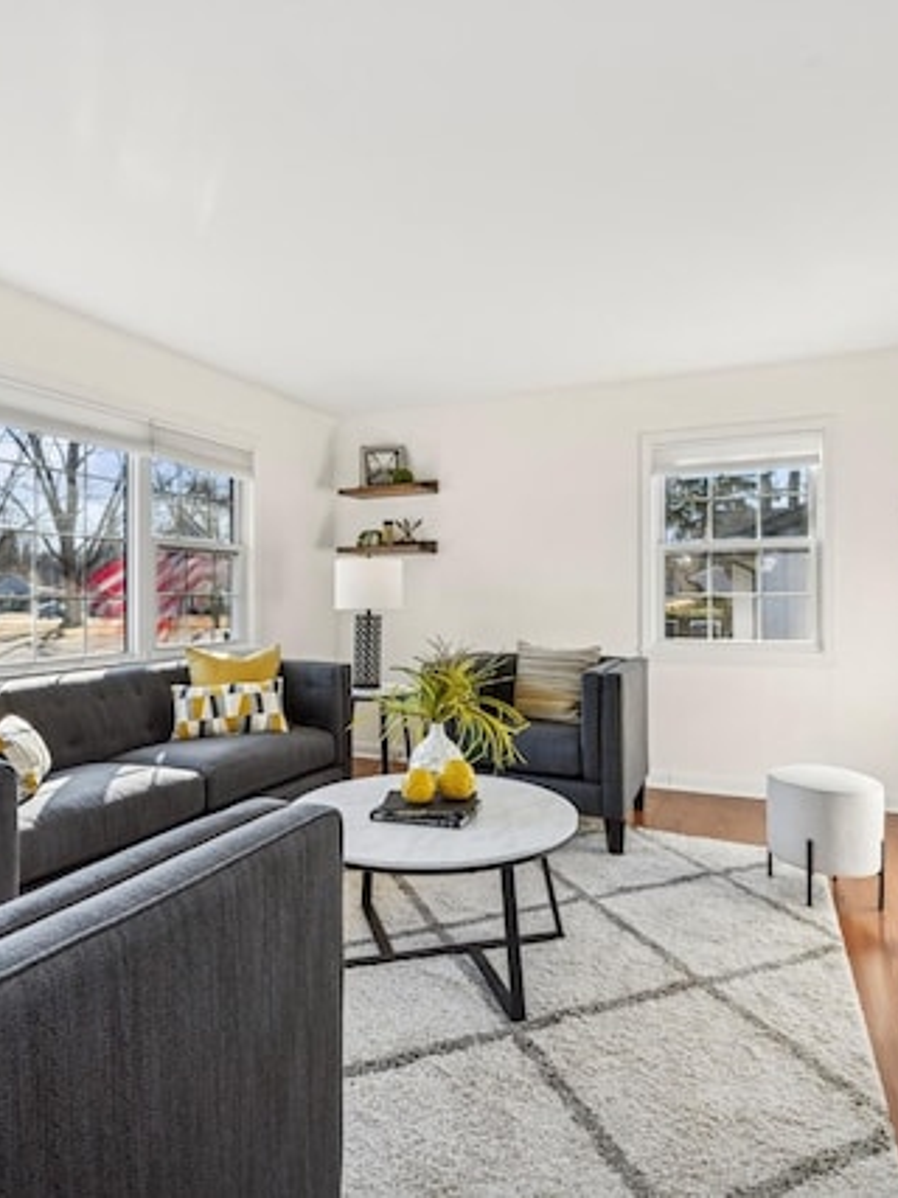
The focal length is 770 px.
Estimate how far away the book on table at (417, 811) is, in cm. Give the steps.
Opposite edges: (378, 805), (475, 814)
Actual size ≈ 29.6 cm
Size in pixels = √((475 - 378)² + (814 - 805)²) = 97 px
Depth = focal length · actual size / size in pixels = 770 · 29.6 / 97 = 235.0 cm
